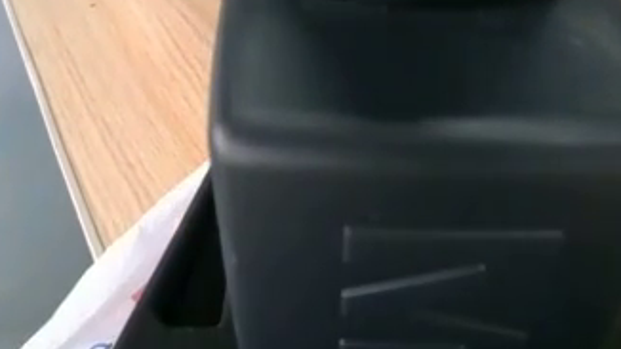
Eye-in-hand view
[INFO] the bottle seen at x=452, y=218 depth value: 5cm
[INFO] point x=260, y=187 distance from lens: 5cm
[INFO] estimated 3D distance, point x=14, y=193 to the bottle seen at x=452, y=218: 190cm
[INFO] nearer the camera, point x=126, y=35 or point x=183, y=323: Point x=183, y=323
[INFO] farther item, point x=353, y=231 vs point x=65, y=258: Point x=65, y=258
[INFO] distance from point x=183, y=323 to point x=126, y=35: 36cm
